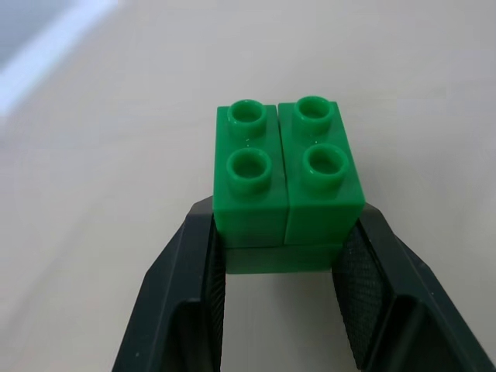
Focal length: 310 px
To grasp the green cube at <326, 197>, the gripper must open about 1.6 cm.
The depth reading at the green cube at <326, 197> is 6.6 cm.
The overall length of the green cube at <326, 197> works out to 3.7 cm.
